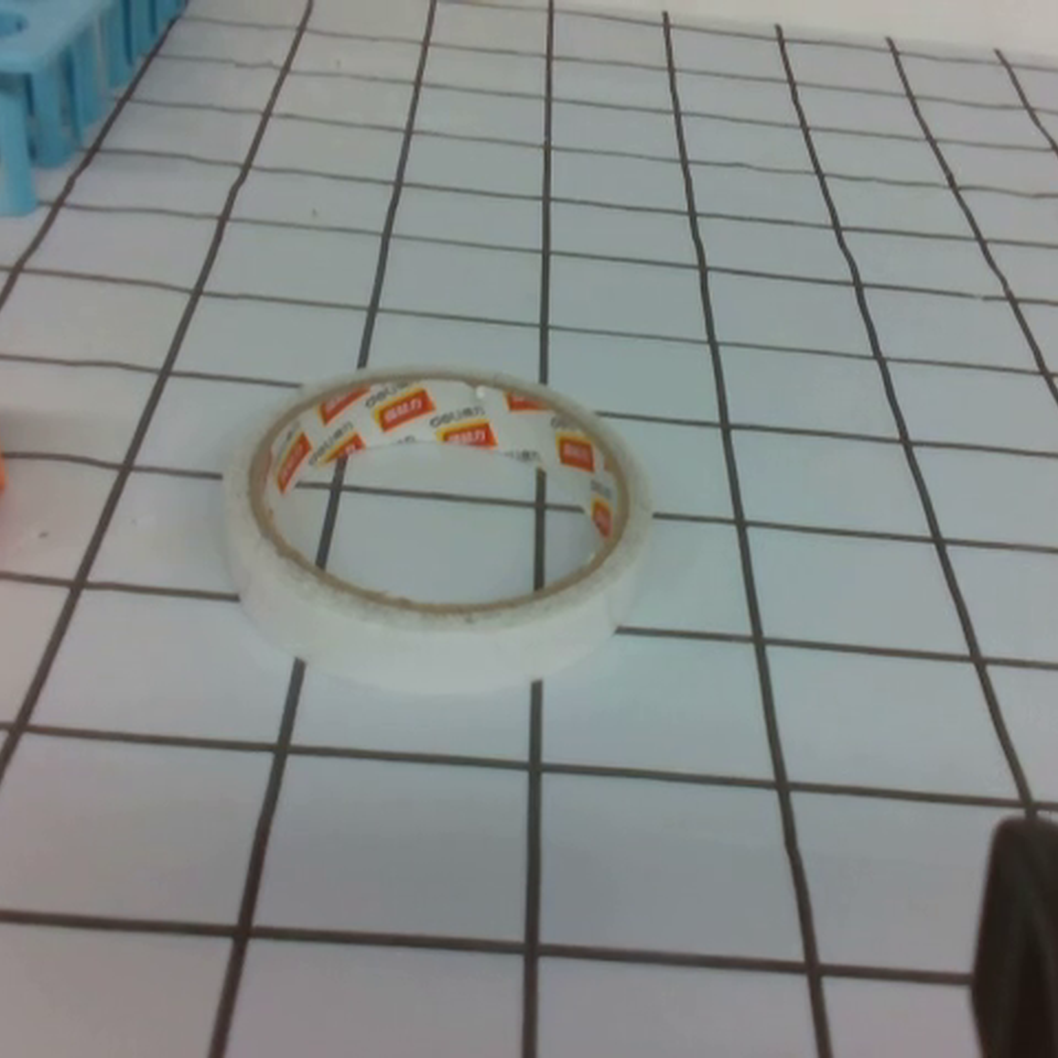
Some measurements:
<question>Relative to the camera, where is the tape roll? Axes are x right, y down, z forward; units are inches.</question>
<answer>[-1.4, 0.7, 10.4]</answer>
